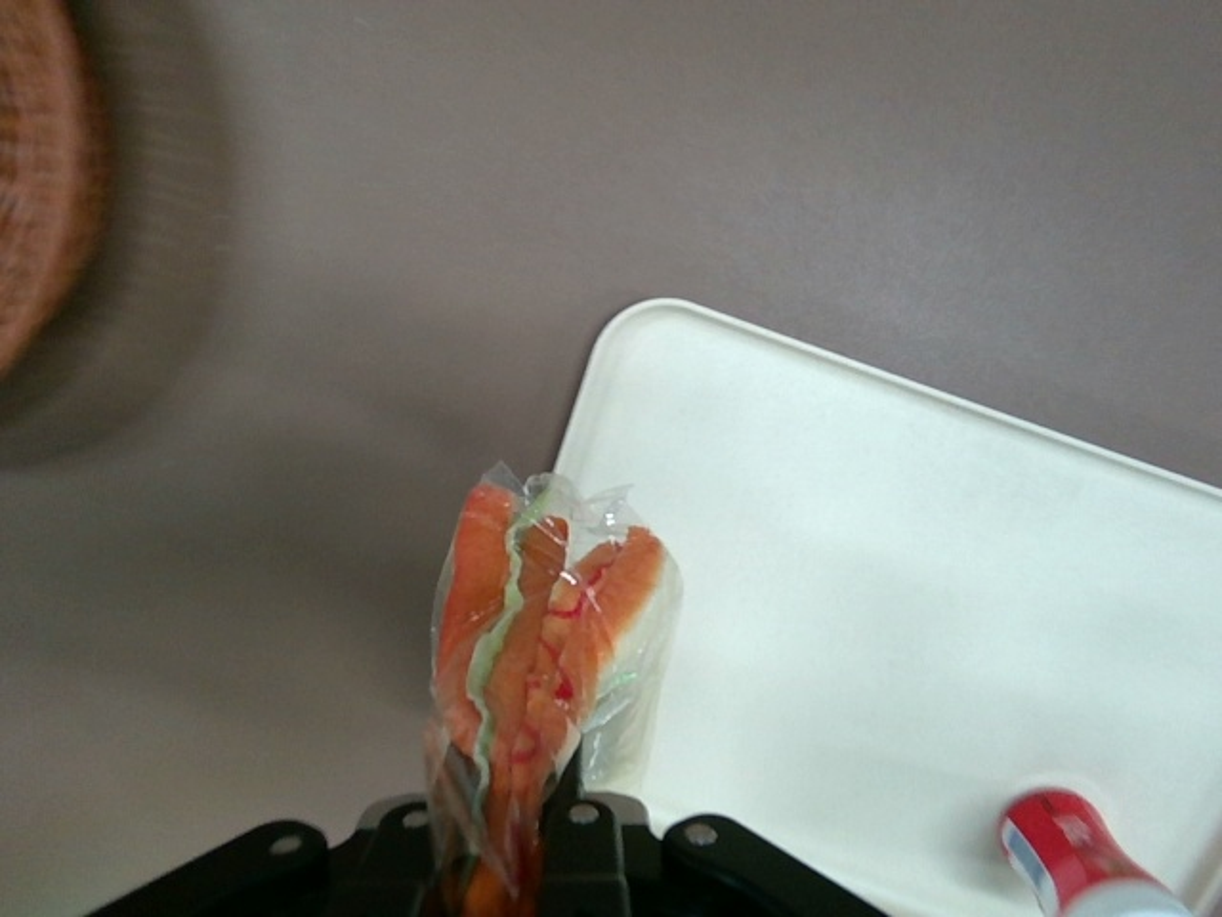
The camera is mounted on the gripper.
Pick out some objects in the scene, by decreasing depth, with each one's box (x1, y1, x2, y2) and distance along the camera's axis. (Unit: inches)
white tray: [558, 300, 1222, 917], 14.0 in
red can: [999, 789, 1191, 917], 13.3 in

